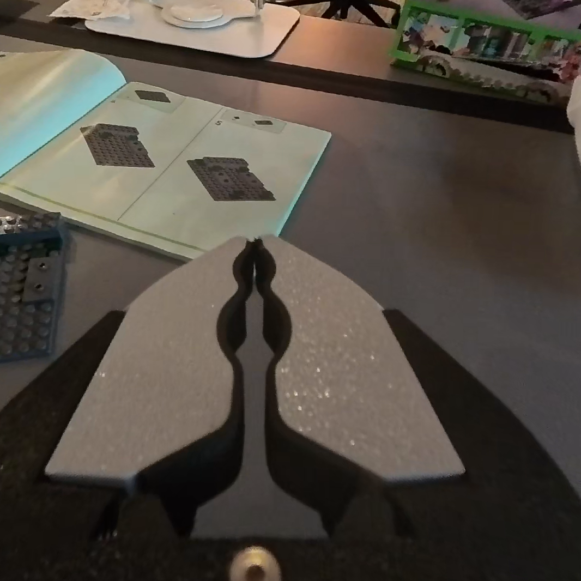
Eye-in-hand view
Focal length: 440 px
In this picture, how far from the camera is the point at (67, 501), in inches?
2.4 inches
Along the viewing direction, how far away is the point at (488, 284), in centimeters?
27.3 centimeters
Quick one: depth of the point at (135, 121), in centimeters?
34.6 centimeters
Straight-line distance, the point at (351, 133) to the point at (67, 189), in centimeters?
23.0 centimeters
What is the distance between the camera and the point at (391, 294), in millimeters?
261 millimeters
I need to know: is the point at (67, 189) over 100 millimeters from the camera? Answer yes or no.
Yes
